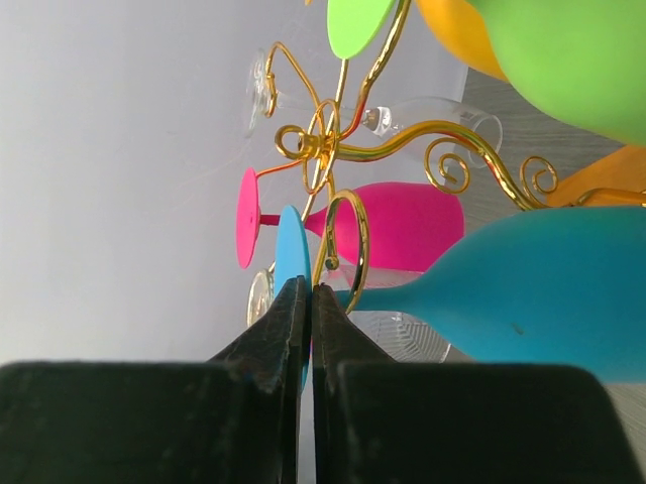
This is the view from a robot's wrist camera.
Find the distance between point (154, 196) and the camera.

0.629 m

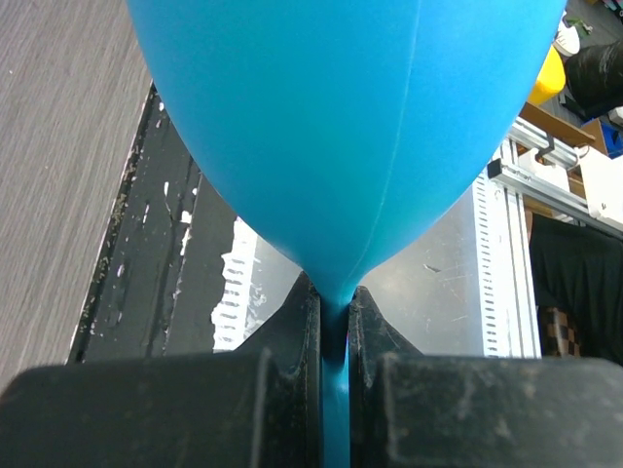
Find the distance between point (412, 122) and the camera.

0.059 m

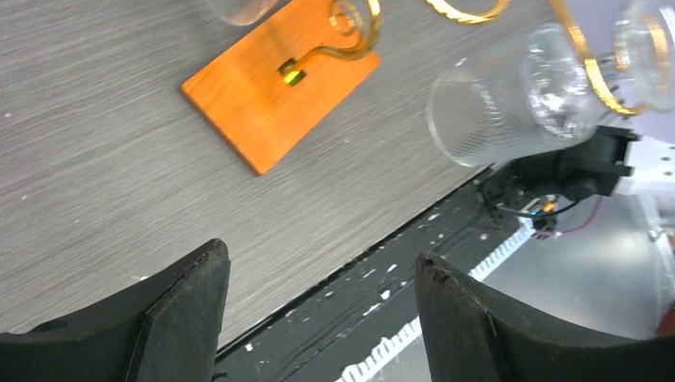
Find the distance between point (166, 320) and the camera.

0.090 m

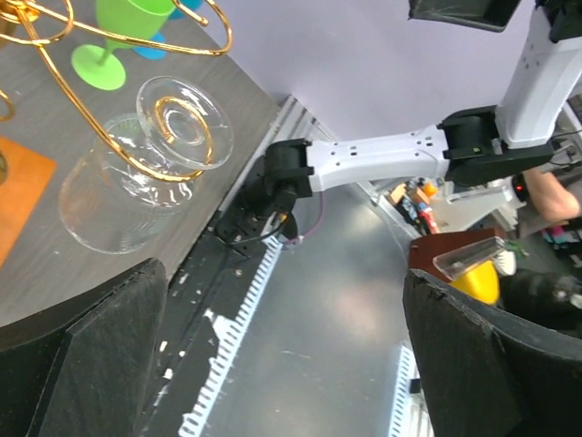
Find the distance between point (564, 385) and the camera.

0.057 m

